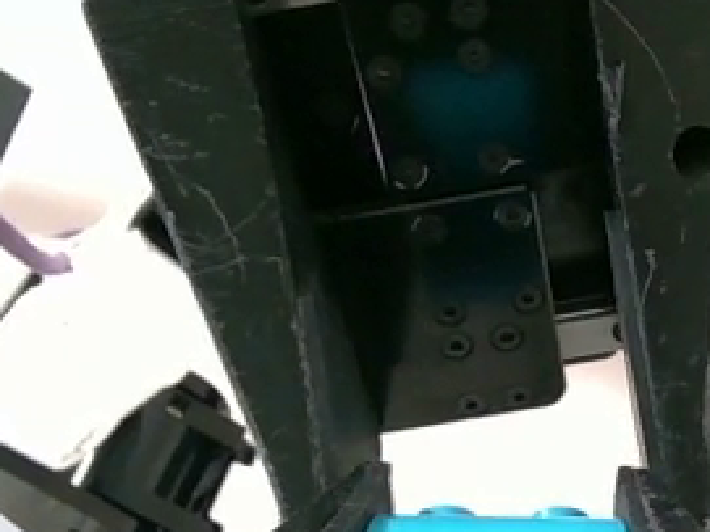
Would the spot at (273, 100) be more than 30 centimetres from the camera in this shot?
No.
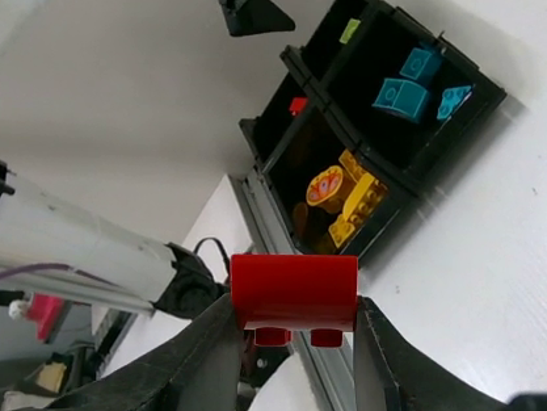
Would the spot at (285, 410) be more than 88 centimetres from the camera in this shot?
No.
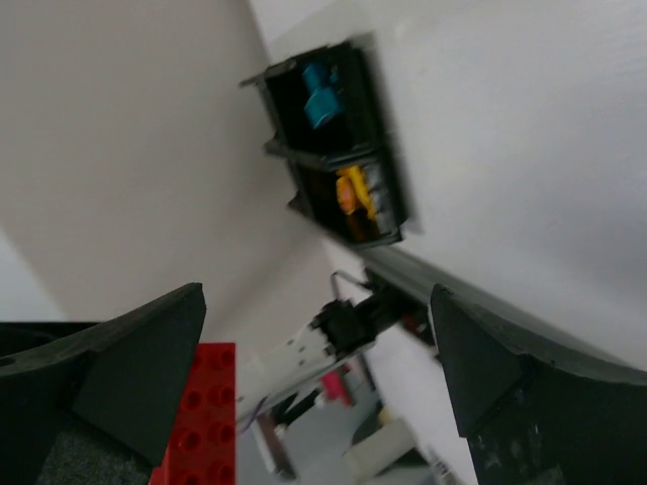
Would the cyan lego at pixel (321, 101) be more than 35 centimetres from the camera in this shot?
Yes.
